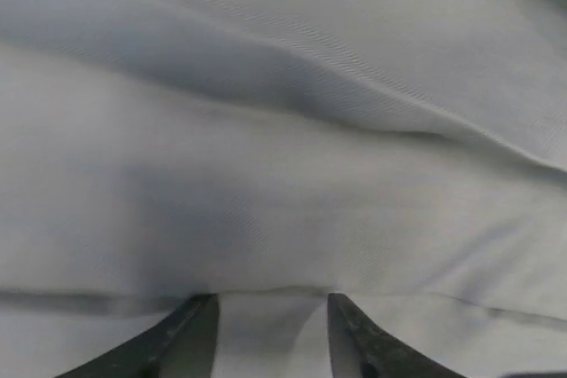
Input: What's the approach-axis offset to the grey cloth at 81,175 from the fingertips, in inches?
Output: 0.4 in.
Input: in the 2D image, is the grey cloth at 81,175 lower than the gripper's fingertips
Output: No.
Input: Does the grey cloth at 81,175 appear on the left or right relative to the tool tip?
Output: Left.
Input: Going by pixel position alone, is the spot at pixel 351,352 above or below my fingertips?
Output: Below.
